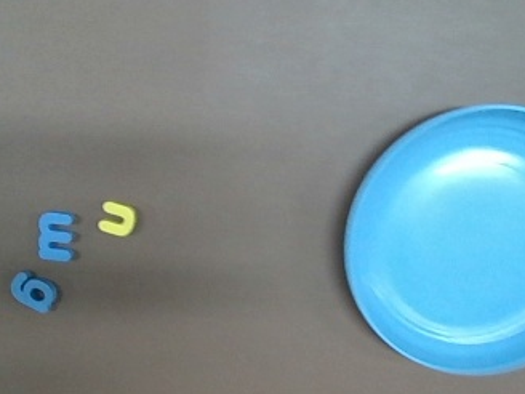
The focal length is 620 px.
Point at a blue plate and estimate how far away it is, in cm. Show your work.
Location: (487, 225)
Endpoints: (484, 106), (484, 373)
Apparent size = 373 − 106 = 267 px
Physical size ≈ 19.6 cm
Depth = focal length × physical size / apparent size = 620 × 19.6 / 267 = 45.5 cm
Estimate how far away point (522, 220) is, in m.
0.45
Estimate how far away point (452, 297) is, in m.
0.47
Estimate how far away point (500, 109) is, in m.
0.41
